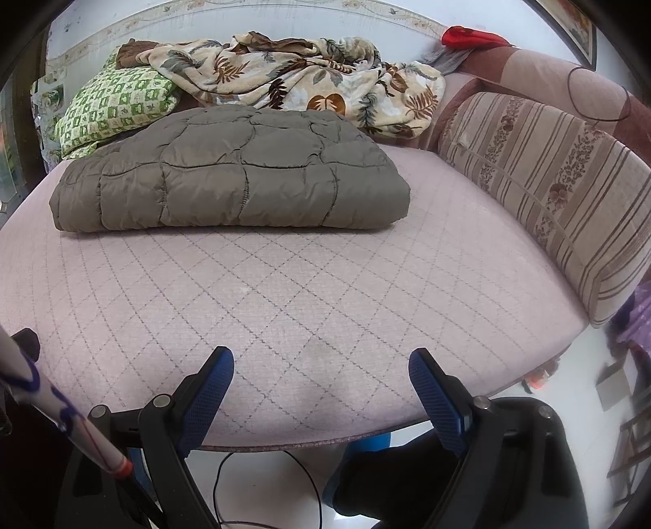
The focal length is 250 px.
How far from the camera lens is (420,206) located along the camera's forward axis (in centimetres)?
40.1

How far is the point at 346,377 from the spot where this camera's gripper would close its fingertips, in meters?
0.08

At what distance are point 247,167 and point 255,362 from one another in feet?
0.66

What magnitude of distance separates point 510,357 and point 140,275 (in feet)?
1.39

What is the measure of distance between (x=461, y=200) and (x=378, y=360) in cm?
43.7

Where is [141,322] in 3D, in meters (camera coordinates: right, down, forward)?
(-0.165, 0.038, 0.183)

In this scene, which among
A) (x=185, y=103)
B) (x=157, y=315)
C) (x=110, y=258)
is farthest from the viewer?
(x=185, y=103)

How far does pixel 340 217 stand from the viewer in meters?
0.28

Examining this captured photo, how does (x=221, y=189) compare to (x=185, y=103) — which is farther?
(x=185, y=103)

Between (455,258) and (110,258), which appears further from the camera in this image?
(455,258)

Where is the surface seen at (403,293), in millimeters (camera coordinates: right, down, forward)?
(87, 13, 255)

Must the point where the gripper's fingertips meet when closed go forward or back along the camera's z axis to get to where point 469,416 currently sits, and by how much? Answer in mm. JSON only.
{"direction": "back", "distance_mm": 68}

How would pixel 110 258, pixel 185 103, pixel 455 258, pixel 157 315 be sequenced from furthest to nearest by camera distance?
1. pixel 185 103
2. pixel 455 258
3. pixel 110 258
4. pixel 157 315

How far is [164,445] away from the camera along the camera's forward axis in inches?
1.86

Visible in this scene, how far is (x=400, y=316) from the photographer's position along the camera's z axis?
0.772 feet

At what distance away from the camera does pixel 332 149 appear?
0.963 ft

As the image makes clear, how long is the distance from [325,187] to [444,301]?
0.601 feet

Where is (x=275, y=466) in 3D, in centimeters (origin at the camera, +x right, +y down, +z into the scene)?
(-10.0, 39.6, 42.1)

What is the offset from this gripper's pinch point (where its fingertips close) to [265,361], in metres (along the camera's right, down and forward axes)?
(-0.047, 0.028, 0.059)

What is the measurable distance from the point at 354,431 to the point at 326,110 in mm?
528

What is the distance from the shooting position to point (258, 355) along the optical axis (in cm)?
19.0

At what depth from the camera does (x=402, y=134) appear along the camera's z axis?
2.088 ft

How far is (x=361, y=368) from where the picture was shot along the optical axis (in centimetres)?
19.9

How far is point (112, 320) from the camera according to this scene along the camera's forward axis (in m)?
0.18

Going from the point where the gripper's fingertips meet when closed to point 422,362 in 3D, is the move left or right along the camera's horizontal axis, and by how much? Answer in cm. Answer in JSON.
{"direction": "right", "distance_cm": 4.1}

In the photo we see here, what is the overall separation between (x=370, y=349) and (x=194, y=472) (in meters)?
0.51

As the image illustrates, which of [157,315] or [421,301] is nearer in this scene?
[157,315]
